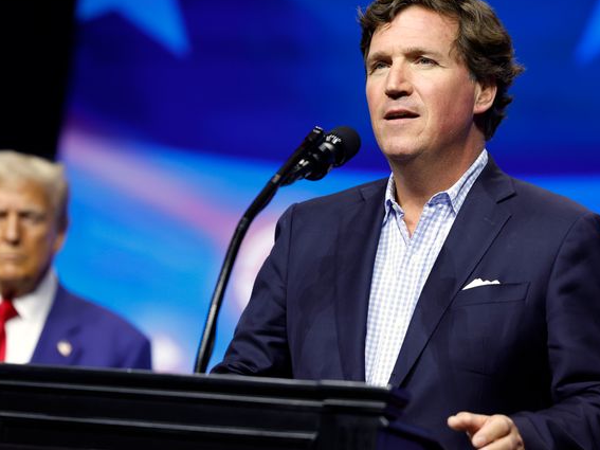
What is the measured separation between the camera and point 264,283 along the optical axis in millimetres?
5246

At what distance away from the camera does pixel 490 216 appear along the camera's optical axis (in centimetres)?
486

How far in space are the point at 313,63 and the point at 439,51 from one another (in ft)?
11.2

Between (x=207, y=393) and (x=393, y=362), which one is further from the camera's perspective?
(x=393, y=362)

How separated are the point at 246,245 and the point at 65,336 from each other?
0.97 m

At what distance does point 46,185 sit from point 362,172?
5.73 ft

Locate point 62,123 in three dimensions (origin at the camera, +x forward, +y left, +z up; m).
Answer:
(9.65, 1.06, 0.45)

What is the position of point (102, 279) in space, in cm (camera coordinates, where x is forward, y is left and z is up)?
(907, 83, -23)

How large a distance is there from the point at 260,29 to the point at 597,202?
1.98 m

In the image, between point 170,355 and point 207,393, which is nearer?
point 207,393

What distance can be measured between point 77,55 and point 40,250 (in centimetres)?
94

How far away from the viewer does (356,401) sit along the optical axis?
322 cm

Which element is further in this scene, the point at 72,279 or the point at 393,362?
the point at 72,279

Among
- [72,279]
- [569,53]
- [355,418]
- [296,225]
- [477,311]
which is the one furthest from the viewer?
[72,279]

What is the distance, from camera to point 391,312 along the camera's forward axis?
4.80 meters

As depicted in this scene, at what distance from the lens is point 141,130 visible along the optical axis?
30.0 feet

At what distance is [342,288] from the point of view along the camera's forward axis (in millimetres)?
4872

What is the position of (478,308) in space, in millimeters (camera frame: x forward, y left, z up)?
(4528, -375, -175)

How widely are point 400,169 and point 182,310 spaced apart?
360cm

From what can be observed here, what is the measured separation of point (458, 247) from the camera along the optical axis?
475 cm

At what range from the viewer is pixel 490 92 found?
5.45 m

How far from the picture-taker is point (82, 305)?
900cm

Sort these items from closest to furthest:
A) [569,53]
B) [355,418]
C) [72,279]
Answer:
[355,418] → [569,53] → [72,279]
